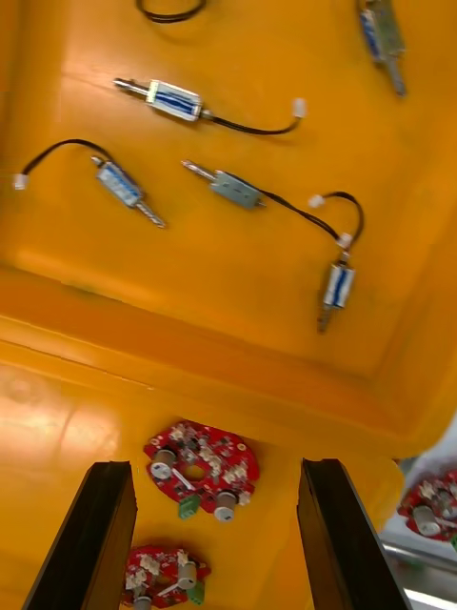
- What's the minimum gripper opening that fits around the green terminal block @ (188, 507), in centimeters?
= 1.4
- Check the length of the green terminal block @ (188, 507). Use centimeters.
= 2.0
